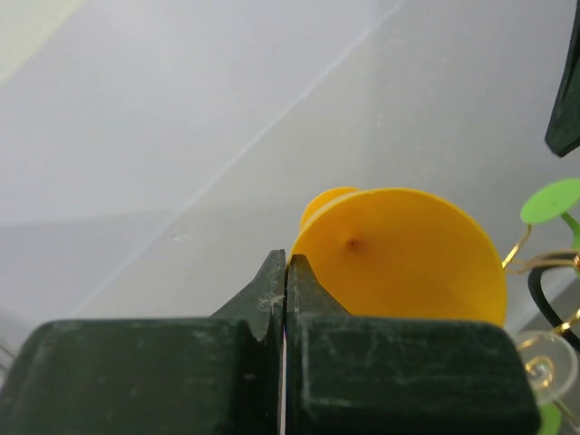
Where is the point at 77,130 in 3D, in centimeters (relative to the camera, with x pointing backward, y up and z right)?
(-58.6, 14.7, -35.5)

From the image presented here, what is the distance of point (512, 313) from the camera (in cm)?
67.2

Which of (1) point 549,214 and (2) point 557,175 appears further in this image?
(2) point 557,175

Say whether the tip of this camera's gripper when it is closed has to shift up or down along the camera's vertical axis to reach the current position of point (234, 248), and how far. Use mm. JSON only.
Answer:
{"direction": "down", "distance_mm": 35}

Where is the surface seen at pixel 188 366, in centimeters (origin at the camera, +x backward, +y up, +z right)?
(-3.1, -1.3, -0.9)

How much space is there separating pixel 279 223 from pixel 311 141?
15.1 centimetres

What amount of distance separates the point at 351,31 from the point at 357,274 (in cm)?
54.5

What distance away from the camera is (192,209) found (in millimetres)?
612

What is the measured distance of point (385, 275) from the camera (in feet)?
0.551

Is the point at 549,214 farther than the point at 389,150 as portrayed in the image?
No

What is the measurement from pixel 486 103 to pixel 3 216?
33.63 inches

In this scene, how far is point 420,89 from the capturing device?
2.000ft

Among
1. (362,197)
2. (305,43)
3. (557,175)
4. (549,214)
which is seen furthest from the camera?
(557,175)

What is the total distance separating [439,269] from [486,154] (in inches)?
22.74

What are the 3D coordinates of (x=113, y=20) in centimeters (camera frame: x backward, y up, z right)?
(-56.9, 32.3, -28.7)

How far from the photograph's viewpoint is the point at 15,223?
23.47 inches

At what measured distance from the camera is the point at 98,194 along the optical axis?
600 mm

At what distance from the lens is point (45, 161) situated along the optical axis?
0.588 metres

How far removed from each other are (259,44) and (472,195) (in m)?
0.456

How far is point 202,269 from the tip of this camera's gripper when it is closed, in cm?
50.4

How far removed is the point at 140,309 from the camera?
626 mm

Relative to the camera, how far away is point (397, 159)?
24.53 inches

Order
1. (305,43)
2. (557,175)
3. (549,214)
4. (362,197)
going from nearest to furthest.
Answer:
(362,197)
(549,214)
(305,43)
(557,175)

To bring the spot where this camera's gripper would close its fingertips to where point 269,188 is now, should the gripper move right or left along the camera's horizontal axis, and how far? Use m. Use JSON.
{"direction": "left", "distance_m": 0.034}

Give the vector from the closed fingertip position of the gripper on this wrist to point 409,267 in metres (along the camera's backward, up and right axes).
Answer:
(-0.011, -0.005, 0.056)

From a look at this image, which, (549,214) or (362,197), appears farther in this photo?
(549,214)

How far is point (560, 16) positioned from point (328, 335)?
2.688ft
